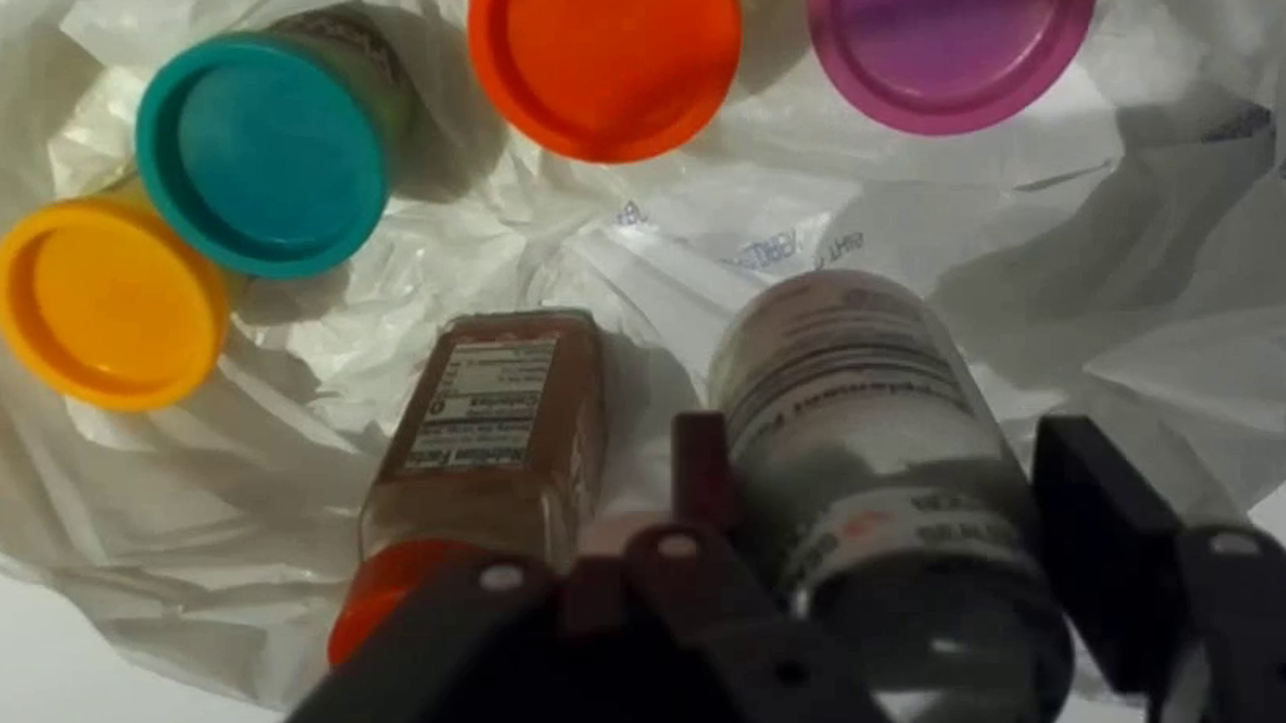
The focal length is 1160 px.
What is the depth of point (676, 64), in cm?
22.0
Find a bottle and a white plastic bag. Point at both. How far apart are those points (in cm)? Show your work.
Bottle: at (499, 445), depth ≈ 25.6 cm
White plastic bag: at (1138, 239), depth ≈ 27.7 cm
Difference across the image ≈ 15.7 cm
Depth difference = 27.7 - 25.6 = 2.1 cm
Total distance = sqrt(difference across the image^2 + depth difference^2) = sqrt(15.7^2 + 2.1^2) = 15.8 cm
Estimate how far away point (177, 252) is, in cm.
24.8
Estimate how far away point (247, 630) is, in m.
0.27
